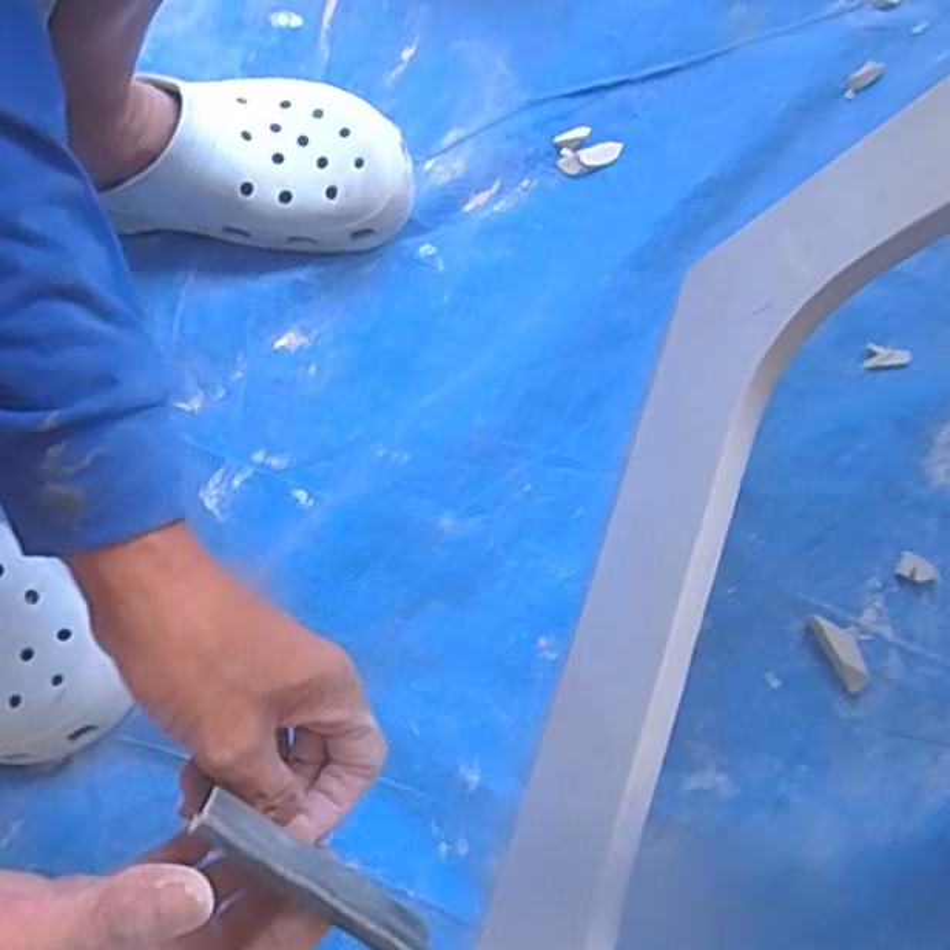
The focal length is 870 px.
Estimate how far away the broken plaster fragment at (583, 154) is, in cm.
61.9
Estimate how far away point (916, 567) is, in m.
0.552
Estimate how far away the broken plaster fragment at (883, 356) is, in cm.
59.1
